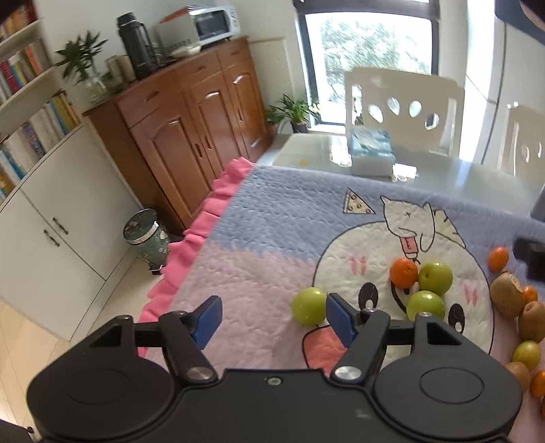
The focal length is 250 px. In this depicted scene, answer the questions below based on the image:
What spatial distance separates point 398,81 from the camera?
0.552m

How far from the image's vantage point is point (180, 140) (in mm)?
1219

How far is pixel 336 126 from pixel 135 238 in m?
1.767

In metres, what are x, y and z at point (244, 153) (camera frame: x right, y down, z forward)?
(-0.217, -0.619, 1.790)

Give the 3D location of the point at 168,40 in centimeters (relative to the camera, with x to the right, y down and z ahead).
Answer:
(-64.5, -121.4, 110.1)

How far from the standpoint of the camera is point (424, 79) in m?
0.510

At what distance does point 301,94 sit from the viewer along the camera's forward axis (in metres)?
1.810

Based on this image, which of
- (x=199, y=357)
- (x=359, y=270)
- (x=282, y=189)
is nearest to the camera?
(x=199, y=357)

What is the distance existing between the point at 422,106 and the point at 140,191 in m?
1.440

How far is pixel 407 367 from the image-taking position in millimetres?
57

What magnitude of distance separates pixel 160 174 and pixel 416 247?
3.920 ft

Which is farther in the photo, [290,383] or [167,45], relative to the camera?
[167,45]

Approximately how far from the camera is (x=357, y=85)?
0.608 metres

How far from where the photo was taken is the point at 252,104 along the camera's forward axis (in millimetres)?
1708

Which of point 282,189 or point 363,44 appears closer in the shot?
point 282,189

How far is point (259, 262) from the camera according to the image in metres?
0.379

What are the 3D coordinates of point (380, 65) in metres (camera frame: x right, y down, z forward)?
(0.788, -1.280, 1.438)

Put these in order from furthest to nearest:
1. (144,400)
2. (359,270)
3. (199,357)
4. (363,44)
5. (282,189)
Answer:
(363,44) > (282,189) > (359,270) > (199,357) > (144,400)

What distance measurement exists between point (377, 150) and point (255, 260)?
0.336 meters

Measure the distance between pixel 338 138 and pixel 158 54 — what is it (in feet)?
3.841

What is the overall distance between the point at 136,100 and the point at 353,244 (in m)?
1.096

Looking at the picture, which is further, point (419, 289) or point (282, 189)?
point (282, 189)

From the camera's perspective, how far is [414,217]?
1.240 feet
